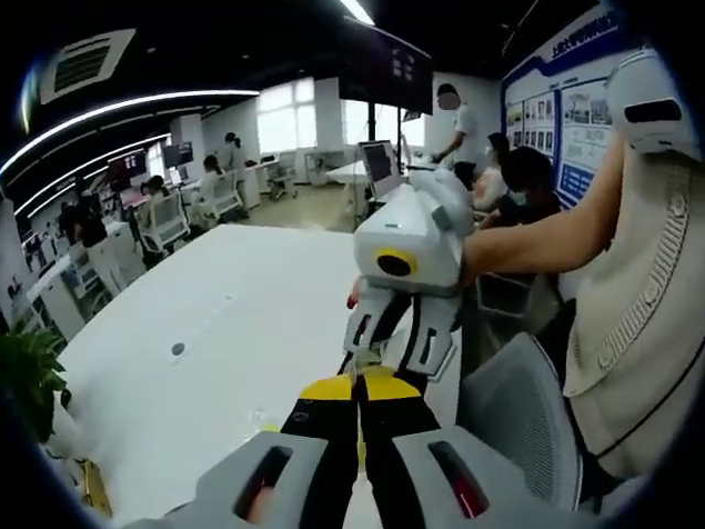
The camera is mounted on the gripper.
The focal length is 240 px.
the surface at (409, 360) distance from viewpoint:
161 millimeters.
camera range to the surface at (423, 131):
3919 millimeters.
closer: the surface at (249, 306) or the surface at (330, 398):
The surface at (330, 398).
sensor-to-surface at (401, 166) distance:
1702 millimeters.
